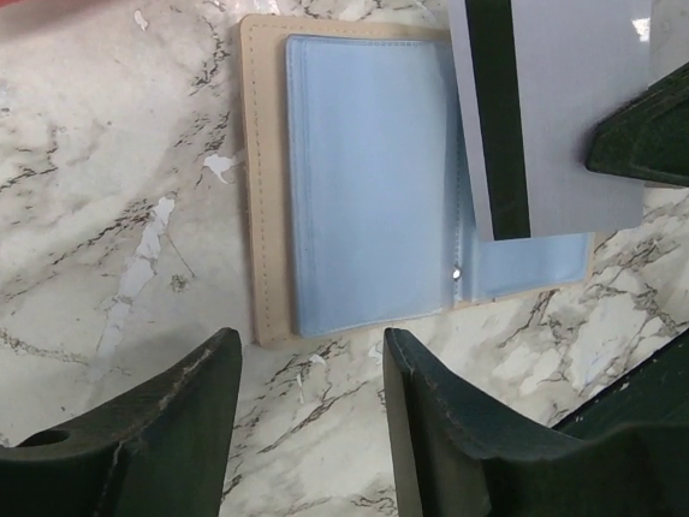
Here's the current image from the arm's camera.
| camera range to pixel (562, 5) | 153 mm. |
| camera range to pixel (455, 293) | 203 mm. |
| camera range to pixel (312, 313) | 176 mm. |
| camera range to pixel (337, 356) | 192 mm. |
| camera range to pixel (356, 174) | 173 mm. |
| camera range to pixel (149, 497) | 72 mm. |
